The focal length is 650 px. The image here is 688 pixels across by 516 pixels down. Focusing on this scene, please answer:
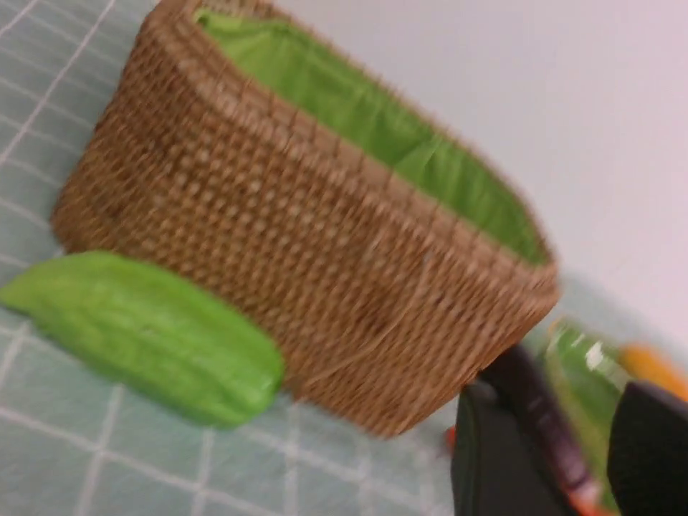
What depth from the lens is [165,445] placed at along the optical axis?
268mm

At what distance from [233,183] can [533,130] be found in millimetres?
622

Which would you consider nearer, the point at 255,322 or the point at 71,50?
the point at 255,322

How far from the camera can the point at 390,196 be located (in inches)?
11.85

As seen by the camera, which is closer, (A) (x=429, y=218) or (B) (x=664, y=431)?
(B) (x=664, y=431)

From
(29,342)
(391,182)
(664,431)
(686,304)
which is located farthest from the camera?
(686,304)

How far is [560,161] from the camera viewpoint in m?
0.86

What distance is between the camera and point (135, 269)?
10.91 inches

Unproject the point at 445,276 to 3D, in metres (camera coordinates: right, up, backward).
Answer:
(0.050, -0.009, -0.324)

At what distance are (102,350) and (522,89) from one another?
2.164 ft

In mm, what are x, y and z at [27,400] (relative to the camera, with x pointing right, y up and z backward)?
(-121, -55, -243)

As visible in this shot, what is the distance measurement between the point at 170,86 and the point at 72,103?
0.18m

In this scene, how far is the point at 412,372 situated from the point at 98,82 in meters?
0.32

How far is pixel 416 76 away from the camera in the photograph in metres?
0.77

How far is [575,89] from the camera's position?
2.637 feet

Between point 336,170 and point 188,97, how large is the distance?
72 millimetres

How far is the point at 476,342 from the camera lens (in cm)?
34.8

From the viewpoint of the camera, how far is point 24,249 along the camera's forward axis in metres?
0.30

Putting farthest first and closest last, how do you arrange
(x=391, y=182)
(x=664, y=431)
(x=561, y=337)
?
1. (x=561, y=337)
2. (x=391, y=182)
3. (x=664, y=431)

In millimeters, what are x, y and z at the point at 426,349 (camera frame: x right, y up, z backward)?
(44, -49, -347)

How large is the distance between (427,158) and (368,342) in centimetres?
16.9

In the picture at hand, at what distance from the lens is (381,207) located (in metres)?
0.30

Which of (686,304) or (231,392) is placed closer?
(231,392)
